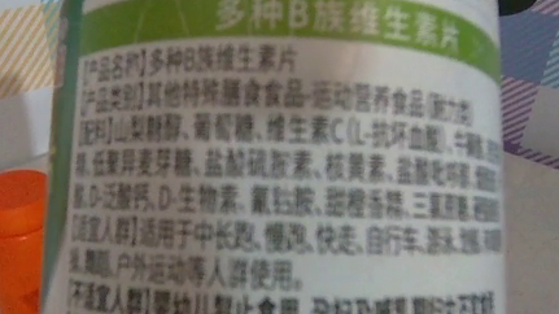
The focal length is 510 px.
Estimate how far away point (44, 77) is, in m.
0.556
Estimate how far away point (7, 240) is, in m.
0.315
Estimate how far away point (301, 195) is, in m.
0.042
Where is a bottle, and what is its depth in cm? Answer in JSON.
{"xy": [280, 186], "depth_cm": 4.2}
